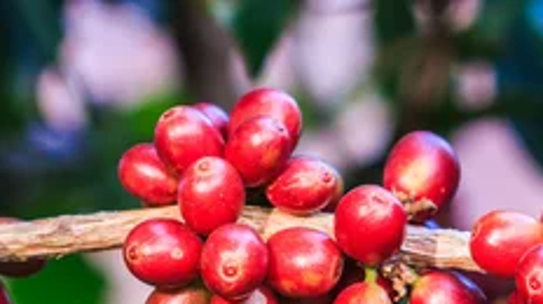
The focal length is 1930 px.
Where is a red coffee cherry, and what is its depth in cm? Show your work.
Pixel: (422, 171)
Edges: (413, 132), (431, 216)
Size in pixels = sqrt((431 - 413)^2 + (216 - 132)^2) = 86 px
Physical size: about 1.6 cm
Depth = focal length * physical size / size in pixels = 1930 * 1.6 / 86 = 35.9 cm
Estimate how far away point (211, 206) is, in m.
0.338
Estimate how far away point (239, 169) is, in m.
0.345
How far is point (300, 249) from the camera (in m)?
0.337
